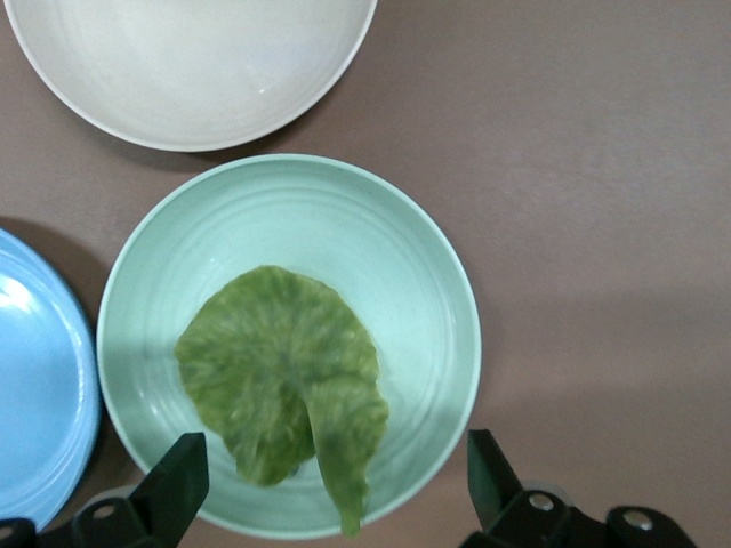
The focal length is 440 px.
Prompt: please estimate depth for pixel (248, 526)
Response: I'd estimate 0.219 meters.

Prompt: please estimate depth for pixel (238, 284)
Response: I'd estimate 0.234 meters.

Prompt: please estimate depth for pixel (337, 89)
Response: I'd estimate 0.243 meters.

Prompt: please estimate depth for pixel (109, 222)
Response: I'd estimate 0.247 meters.

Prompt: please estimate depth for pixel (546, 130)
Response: I'd estimate 0.240 meters.

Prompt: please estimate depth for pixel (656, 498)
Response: I'd estimate 0.242 meters.

